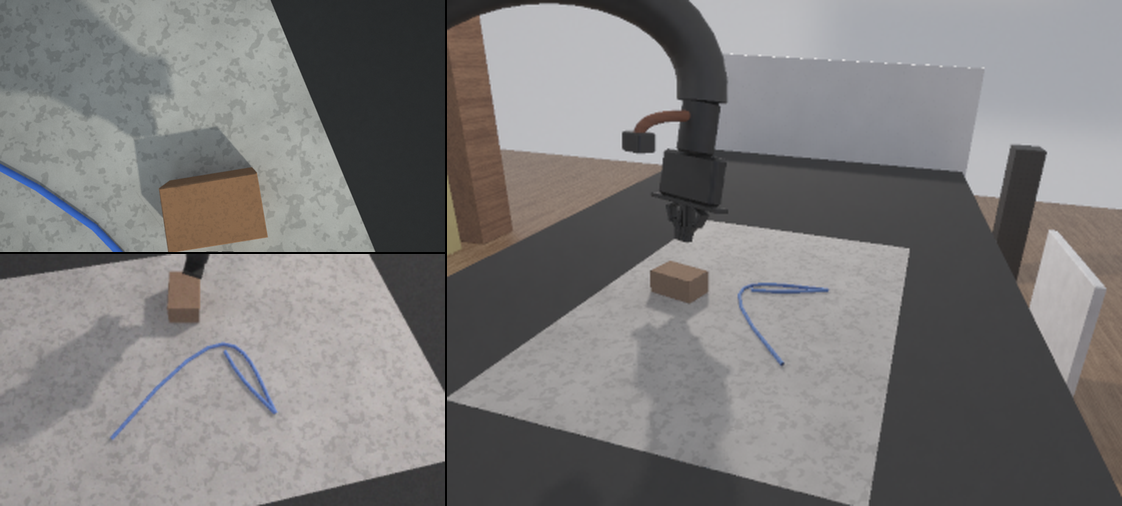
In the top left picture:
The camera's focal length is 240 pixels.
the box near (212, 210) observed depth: 0.164m
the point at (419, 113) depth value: 0.198m
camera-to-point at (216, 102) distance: 0.201m
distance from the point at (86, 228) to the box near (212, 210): 0.112m
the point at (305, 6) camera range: 0.205m
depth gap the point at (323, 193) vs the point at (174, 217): 0.032m
